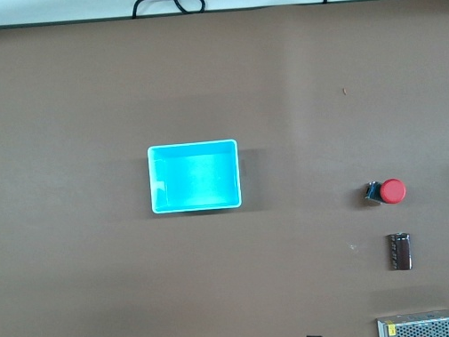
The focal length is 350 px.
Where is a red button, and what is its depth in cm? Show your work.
Location: (394, 189)
Edges: (380, 191), (405, 191)
Span in the image = 405 - 380 = 25 px
Real span ~ 3.9 cm
Depth = focal length * real span / span in the image = 350 * 3.9 / 25 = 54.6 cm
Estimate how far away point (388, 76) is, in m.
0.60
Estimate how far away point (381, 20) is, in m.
0.60
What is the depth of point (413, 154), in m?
0.60
